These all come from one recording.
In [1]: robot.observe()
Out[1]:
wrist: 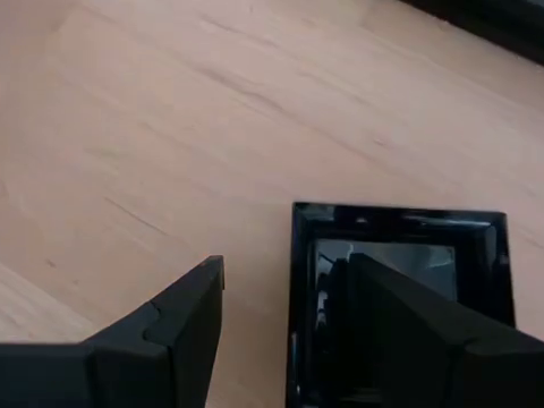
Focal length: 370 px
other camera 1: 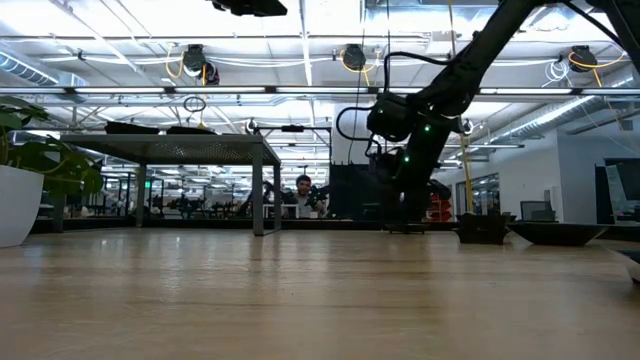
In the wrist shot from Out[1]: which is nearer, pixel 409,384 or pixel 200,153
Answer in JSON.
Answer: {"result": "pixel 409,384"}
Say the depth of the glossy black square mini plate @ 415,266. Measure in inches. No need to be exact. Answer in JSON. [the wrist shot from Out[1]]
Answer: {"result_in": 4}
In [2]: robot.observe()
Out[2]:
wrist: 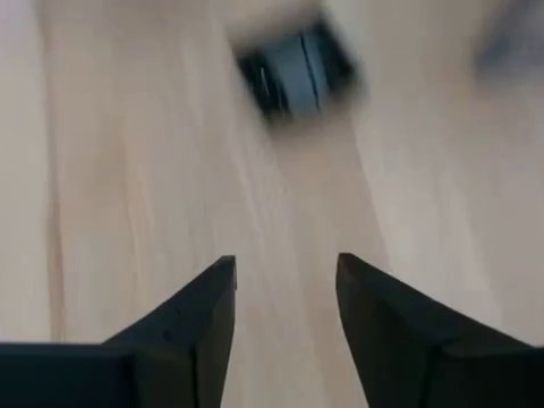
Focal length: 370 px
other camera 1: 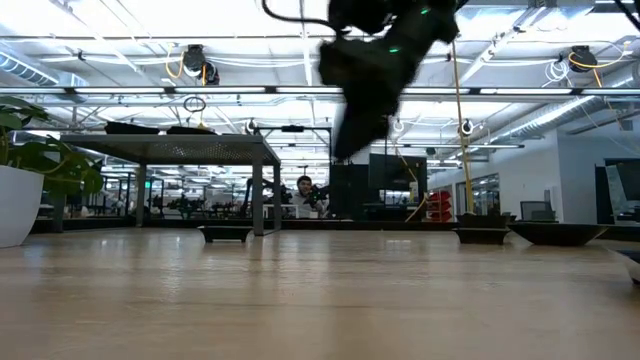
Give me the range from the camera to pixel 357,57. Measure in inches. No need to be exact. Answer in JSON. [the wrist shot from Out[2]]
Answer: {"result_in": 8}
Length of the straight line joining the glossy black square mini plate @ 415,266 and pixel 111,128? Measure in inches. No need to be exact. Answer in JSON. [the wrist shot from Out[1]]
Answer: {"result_in": 4}
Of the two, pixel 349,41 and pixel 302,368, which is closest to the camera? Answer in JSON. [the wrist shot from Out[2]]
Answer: {"result": "pixel 302,368"}
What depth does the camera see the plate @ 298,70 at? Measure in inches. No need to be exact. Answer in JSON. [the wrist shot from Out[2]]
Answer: {"result_in": 8}
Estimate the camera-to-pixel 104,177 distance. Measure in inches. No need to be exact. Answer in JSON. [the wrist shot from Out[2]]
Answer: {"result_in": 8}
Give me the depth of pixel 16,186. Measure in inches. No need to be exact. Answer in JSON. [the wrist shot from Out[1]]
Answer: {"result_in": 4}
